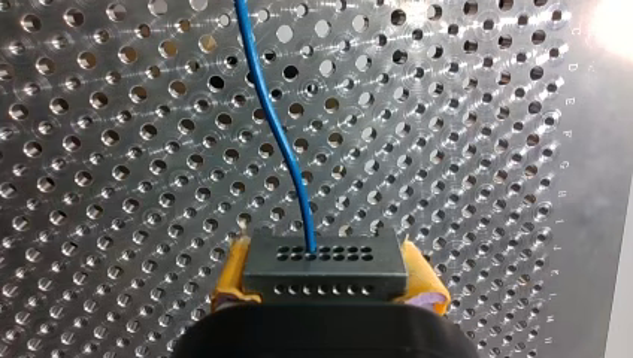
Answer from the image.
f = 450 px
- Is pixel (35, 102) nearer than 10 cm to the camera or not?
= no
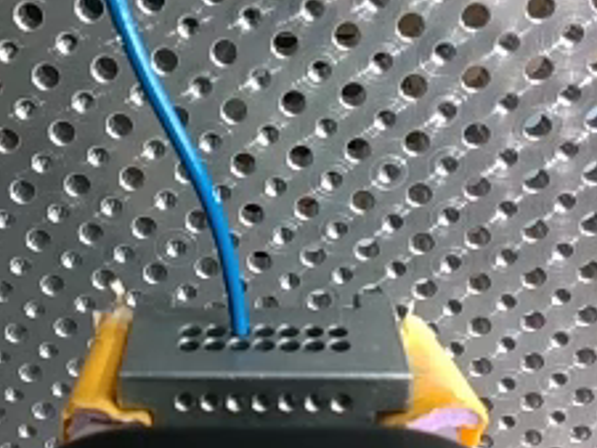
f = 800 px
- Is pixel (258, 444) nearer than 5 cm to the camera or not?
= no
